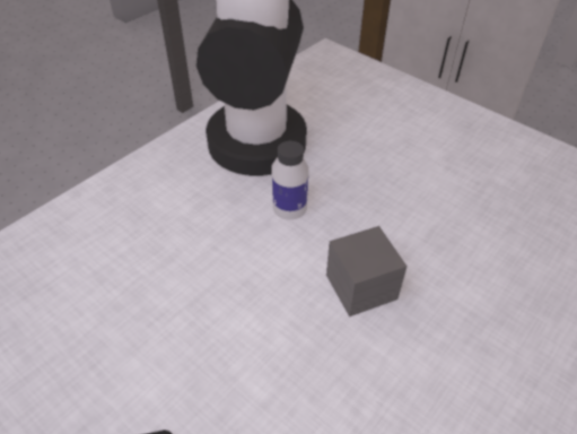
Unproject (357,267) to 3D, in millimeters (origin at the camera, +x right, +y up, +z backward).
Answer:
(70, -51, -534)

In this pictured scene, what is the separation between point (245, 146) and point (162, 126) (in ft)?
5.15

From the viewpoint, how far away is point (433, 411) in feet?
1.62

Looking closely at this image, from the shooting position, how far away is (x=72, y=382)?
0.51 m

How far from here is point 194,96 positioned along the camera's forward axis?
2323 millimetres

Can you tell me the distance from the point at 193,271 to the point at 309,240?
142 millimetres

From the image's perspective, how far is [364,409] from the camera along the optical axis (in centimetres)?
49.5

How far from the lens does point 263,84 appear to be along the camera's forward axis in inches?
24.21

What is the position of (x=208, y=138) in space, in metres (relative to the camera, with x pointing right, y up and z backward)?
(-0.108, 0.106, -0.718)

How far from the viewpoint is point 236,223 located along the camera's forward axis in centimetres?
65.6

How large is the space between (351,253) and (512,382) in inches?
7.95

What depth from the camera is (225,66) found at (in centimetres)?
60.7

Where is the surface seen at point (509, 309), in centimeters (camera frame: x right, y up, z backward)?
(24.3, -10.1, -57.1)

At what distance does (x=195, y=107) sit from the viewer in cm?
226.7

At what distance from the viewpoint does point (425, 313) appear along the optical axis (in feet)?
1.86
